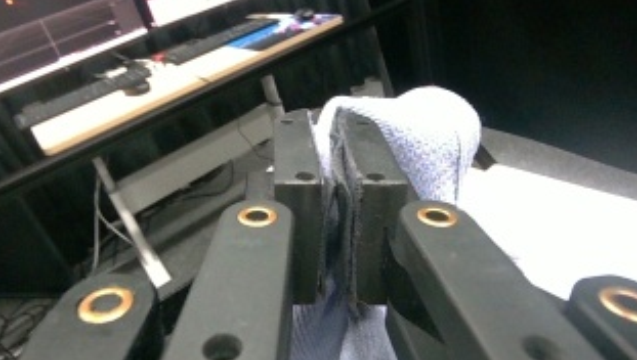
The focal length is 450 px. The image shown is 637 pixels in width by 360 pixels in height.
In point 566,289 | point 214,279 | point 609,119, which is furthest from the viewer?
point 609,119

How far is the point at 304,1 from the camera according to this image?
231.6 cm

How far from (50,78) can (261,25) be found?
750 mm

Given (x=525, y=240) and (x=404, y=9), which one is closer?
(x=525, y=240)

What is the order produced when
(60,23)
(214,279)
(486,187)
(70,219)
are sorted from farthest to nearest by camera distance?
(70,219) → (60,23) → (486,187) → (214,279)

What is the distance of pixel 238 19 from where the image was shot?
1.84 m

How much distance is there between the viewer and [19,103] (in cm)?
139.8

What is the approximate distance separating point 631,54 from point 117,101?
129.4cm

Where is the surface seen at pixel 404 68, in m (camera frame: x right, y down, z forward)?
(0.295, -0.388, 1.550)

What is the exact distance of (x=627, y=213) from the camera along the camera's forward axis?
0.55 metres

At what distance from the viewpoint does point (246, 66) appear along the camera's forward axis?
1.21 metres

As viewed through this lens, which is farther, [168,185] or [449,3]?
[168,185]

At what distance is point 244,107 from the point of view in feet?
6.35

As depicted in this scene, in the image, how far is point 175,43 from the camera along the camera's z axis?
1665 millimetres

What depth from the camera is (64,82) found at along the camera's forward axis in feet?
4.74

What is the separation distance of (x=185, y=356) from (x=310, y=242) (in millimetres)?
41

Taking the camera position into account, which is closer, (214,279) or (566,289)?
(214,279)

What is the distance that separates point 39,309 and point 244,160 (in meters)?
1.15

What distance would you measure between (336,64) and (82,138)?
5.882 ft

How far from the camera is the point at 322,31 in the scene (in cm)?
136.6

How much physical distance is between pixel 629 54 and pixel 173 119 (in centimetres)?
105.4

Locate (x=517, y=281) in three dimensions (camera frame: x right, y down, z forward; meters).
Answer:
(0.027, 0.014, 0.063)

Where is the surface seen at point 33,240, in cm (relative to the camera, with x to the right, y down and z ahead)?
(-96.8, 20.6, 145.1)
